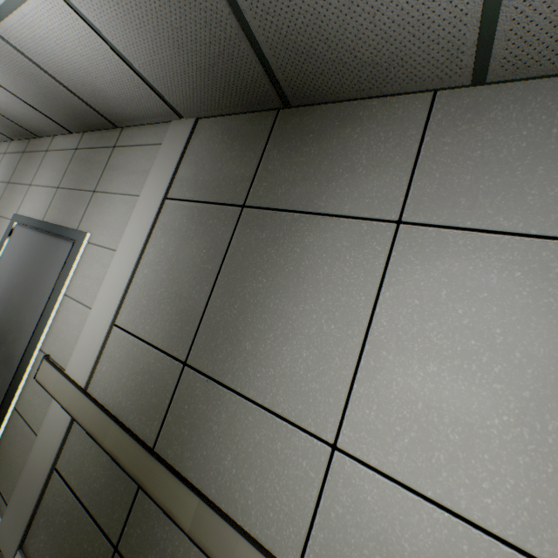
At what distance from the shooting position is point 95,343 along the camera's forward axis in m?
1.99

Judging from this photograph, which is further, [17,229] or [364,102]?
[17,229]

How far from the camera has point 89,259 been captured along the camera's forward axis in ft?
7.83

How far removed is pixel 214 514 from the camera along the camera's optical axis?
4.02ft

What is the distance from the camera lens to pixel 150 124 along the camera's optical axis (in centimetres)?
254

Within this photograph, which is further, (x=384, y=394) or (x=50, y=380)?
(x=50, y=380)

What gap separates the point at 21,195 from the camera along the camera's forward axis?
11.7 ft

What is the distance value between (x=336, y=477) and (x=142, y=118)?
295 cm

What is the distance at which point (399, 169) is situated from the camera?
1.33 metres

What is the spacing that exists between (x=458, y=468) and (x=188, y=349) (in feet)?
4.40

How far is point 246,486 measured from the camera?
125 cm

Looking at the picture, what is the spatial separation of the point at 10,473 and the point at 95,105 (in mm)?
3057

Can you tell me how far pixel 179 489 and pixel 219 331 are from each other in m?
0.76

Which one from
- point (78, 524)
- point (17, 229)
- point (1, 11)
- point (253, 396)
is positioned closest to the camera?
point (253, 396)

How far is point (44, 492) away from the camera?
6.04ft

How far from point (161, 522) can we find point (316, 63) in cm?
244

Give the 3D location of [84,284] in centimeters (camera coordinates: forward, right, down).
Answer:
(231, -162, 5)

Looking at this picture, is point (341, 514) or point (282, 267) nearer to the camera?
point (341, 514)

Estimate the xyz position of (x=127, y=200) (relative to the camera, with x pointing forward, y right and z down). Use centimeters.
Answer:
(237, -128, -67)

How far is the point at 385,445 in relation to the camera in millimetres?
1057

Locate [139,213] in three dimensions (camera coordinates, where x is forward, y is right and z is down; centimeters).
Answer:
(219, -109, -52)

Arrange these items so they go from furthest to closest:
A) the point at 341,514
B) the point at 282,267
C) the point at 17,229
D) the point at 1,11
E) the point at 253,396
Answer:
the point at 17,229 > the point at 1,11 > the point at 282,267 > the point at 253,396 > the point at 341,514

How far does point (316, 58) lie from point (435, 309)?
4.32ft
